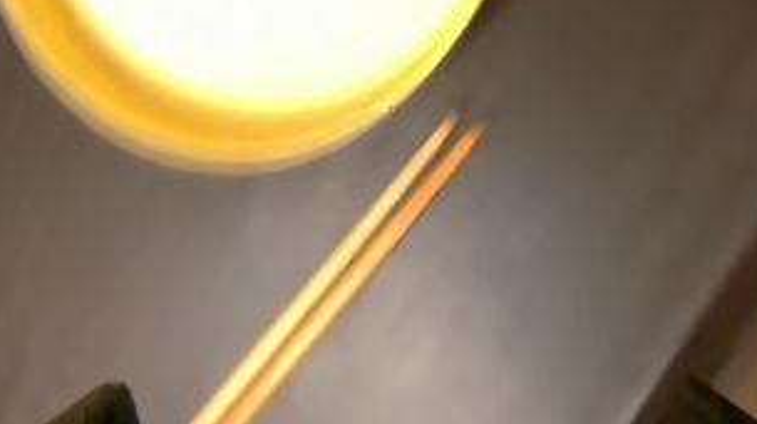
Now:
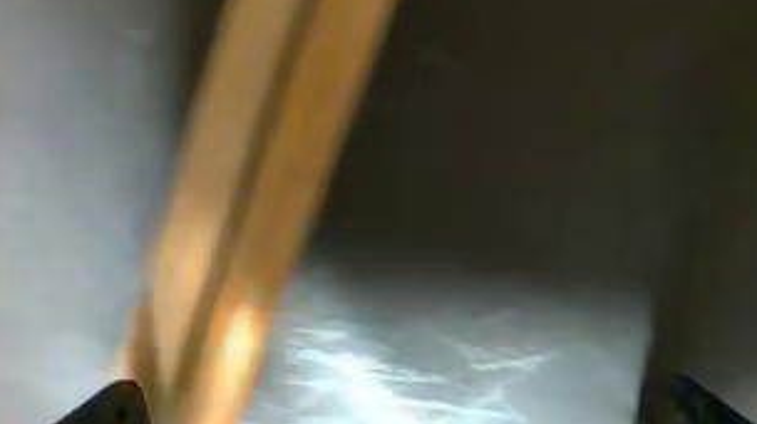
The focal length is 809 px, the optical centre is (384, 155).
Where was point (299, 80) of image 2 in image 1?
[319, 315]
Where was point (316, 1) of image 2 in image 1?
[331, 295]
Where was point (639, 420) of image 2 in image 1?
on the gripper
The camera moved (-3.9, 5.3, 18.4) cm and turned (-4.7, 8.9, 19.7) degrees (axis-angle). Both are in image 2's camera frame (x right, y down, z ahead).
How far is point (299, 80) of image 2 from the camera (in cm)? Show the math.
Match in image 1: (319, 315)
Lens distortion: small
With the camera's turn undone = (319, 315) rotated by (4.7, -8.9, -19.7) degrees = (242, 285)
Shift in y = 285 - 80 = 205 px
Pixels from centre = 285 - 155 = 130 px
Depth = (focal length × move down - pixels from centre × move ahead) / shift = (809 × 5.3 - 130 × 18.4) / 205 = (4287.7 - 2392) / 205 = 1895.7 / 205 = 9.2 cm
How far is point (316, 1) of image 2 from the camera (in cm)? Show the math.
Match in image 1: (331, 295)
Lens distortion: small
With the camera's turn undone = (331, 295) rotated by (4.7, -8.9, -19.7) degrees = (246, 262)
Shift in y = 262 - 1 = 261 px
Pixels from centre = 262 - 155 = 107 px
Depth = (focal length × move down - pixels from centre × move ahead) / shift = (809 × 5.3 - 107 × 18.4) / 261 = (4287.7 - 1968.8) / 261 = 2318.9 / 261 = 8.9 cm
